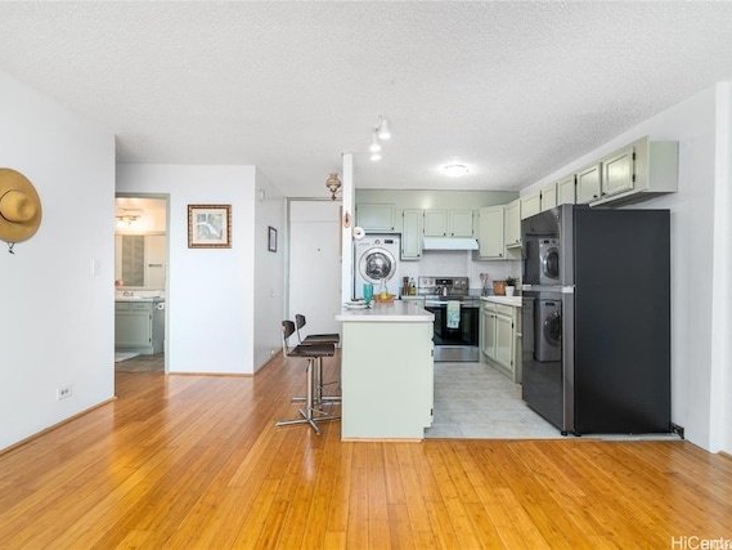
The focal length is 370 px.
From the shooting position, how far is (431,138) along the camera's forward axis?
3.42 meters

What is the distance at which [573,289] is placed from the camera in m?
2.79

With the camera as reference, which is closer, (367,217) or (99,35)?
(99,35)

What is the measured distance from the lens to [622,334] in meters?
2.79

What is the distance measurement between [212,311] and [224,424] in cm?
177

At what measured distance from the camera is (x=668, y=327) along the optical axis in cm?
280

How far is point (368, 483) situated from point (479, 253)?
13.0 feet

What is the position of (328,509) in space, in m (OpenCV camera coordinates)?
(-0.19, 1.17, 1.87)

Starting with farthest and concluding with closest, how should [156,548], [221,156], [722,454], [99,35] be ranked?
[221,156] > [722,454] > [99,35] > [156,548]

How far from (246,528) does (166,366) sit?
3225 millimetres

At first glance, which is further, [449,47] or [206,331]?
[206,331]

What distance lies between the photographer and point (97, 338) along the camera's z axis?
3.27 metres

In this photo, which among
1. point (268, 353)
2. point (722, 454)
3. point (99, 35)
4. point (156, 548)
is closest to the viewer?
point (156, 548)

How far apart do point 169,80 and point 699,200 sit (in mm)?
3677

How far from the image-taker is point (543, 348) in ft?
10.1

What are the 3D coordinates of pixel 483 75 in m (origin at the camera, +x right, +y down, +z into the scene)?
(0.74, -1.25, 2.35)

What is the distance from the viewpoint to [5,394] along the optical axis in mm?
2432

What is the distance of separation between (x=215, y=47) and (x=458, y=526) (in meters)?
2.77

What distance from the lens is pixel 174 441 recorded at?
264 cm

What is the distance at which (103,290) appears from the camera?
11.0ft

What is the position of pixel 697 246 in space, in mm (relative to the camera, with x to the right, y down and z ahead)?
(2314, -197, 2613)

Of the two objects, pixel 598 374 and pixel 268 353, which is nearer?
pixel 598 374

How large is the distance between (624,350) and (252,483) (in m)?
2.72
